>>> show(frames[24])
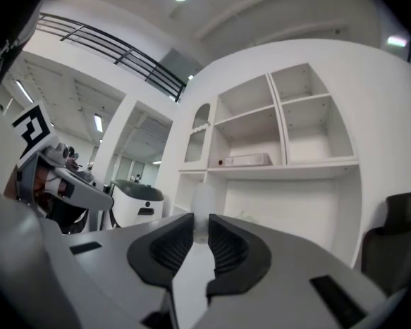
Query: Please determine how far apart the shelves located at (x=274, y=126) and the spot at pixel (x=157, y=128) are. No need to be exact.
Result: 2.8 meters
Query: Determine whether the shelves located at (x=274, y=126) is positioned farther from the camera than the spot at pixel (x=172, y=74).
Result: no
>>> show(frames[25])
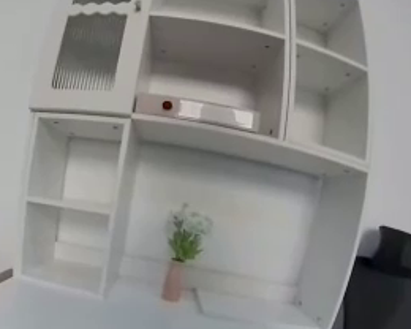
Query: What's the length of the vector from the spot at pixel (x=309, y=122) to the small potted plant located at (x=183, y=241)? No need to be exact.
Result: 0.7 meters
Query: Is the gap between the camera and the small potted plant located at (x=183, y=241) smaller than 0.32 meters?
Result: no
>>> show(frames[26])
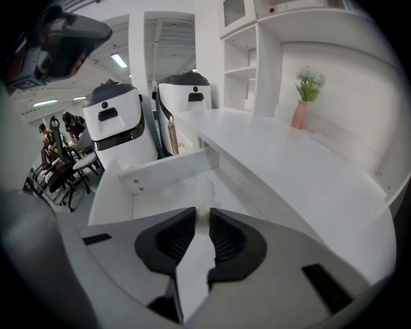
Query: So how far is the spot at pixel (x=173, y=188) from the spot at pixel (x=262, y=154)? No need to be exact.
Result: 0.2 meters
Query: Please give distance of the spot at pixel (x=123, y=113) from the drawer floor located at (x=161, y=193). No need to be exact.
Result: 0.8 meters
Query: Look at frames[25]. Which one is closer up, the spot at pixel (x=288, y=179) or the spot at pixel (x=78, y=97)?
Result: the spot at pixel (x=78, y=97)
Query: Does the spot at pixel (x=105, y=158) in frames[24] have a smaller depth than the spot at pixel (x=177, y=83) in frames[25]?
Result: no
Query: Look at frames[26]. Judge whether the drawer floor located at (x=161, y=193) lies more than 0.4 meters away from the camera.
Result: no
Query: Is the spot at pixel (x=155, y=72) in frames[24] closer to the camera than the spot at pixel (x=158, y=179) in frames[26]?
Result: no
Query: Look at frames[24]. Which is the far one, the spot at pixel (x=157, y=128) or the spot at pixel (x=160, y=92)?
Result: the spot at pixel (x=157, y=128)
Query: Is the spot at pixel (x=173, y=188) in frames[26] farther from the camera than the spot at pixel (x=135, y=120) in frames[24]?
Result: no
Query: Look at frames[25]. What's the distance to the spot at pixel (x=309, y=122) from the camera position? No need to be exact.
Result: 1.0 meters
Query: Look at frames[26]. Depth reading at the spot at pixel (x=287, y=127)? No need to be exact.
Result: 0.3 meters
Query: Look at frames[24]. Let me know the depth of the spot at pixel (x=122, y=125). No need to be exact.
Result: 1.3 meters
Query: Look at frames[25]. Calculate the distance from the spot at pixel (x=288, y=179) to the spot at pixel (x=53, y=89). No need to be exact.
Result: 0.8 meters
